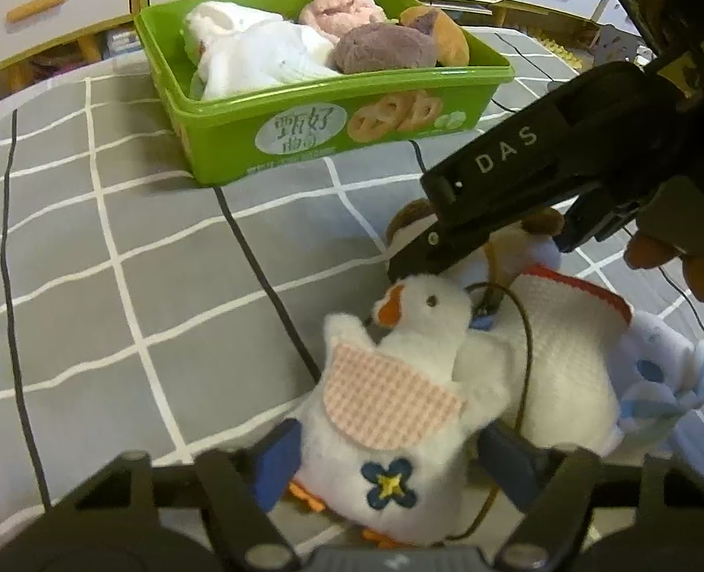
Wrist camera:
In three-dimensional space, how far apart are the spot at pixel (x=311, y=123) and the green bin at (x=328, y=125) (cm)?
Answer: ~1.3cm
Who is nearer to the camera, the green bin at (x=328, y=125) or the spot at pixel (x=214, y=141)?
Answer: the spot at pixel (x=214, y=141)
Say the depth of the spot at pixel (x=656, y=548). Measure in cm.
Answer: ~4.6cm
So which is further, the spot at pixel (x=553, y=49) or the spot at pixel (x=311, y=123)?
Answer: the spot at pixel (x=553, y=49)
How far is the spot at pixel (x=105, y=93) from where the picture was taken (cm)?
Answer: ~30.0cm
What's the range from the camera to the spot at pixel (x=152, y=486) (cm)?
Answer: ~7.7cm
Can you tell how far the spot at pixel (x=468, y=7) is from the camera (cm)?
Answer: ~96.0cm
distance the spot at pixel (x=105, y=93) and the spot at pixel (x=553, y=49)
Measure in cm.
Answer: ~152.9cm
